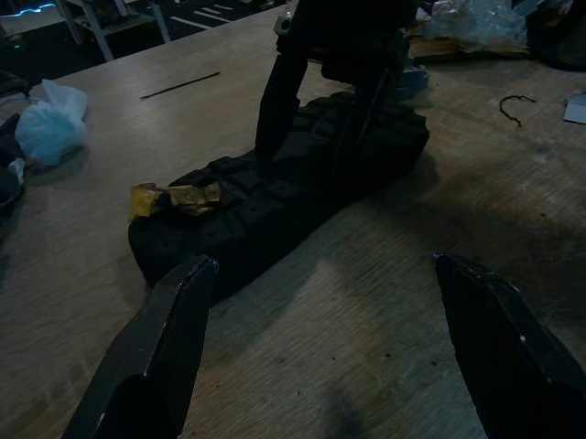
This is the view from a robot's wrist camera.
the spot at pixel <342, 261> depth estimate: 0.205 m
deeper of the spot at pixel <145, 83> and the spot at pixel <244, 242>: The spot at pixel <145, 83>
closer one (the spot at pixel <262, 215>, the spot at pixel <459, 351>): The spot at pixel <459, 351>
